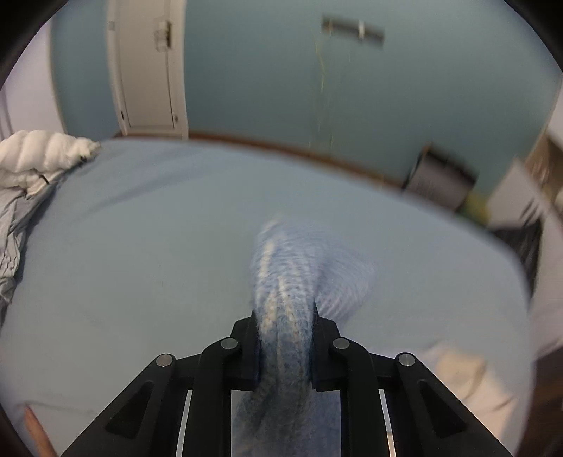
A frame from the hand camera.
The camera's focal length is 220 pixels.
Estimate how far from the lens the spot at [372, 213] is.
19.4 inches

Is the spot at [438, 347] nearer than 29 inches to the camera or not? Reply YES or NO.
YES

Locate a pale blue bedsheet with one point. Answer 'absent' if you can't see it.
[141, 264]

